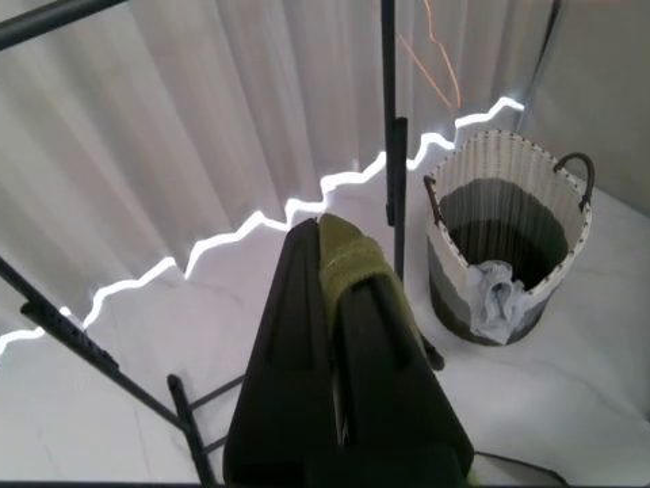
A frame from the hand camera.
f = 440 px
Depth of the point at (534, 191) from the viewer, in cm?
approx. 122.6 centimeters
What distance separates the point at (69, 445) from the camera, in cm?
approx. 124.8 centimeters
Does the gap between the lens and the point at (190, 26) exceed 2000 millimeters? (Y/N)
N
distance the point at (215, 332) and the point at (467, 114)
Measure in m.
approx. 1.343 meters
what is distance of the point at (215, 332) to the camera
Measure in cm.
approx. 144.3 centimeters
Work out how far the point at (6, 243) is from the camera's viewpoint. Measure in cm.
approx. 120.3 centimeters
